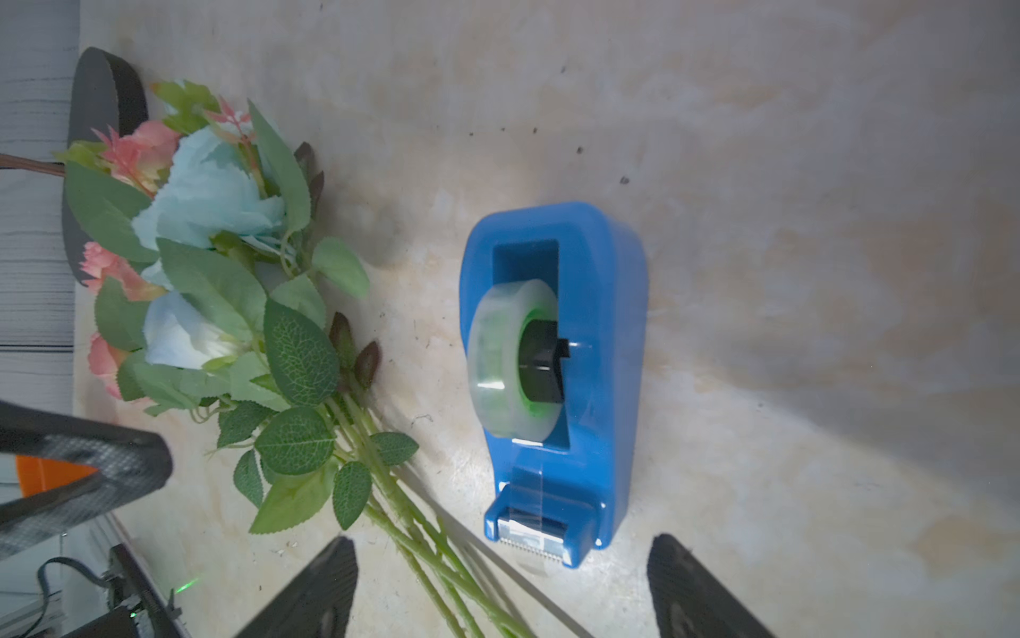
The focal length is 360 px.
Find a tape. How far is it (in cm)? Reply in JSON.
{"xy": [500, 360], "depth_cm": 9.7}
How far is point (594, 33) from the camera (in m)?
0.143
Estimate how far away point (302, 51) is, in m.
0.226
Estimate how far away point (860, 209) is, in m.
0.110
